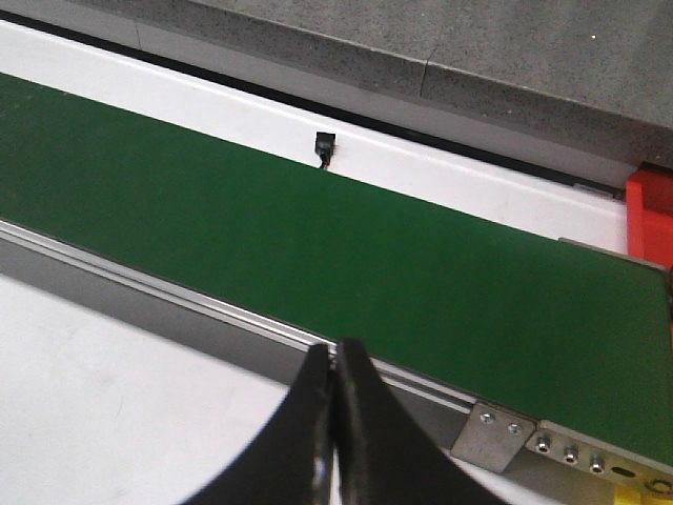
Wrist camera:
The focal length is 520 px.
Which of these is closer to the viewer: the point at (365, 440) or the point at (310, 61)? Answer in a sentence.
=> Of the point at (365, 440) and the point at (310, 61), the shallower in depth is the point at (365, 440).
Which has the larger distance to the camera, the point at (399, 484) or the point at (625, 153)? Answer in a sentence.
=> Of the point at (399, 484) and the point at (625, 153), the one with the larger depth is the point at (625, 153).
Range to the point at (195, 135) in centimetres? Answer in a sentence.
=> The distance from the camera to the point at (195, 135) is 43.5 cm.
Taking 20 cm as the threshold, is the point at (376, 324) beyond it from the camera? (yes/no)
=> Yes
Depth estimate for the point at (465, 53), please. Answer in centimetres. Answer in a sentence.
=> The estimated depth of the point at (465, 53) from the camera is 52.0 cm.
